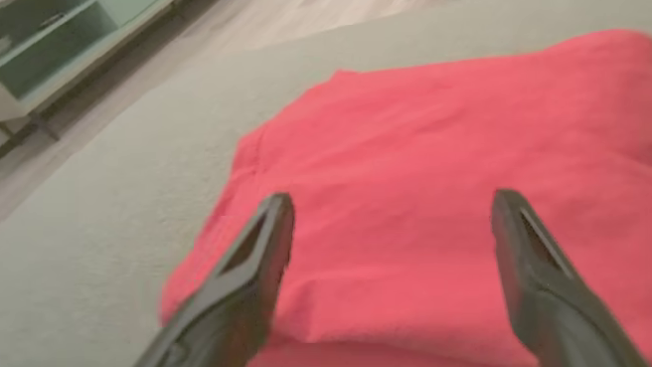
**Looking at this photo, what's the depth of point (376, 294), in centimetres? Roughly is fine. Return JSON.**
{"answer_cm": 17}

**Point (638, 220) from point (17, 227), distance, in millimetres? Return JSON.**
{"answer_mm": 500}

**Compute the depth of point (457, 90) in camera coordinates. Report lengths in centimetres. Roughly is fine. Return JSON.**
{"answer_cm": 21}

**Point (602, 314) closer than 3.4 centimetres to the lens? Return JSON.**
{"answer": false}

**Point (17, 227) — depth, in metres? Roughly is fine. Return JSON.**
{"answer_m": 0.47}

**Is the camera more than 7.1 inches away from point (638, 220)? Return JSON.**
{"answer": false}

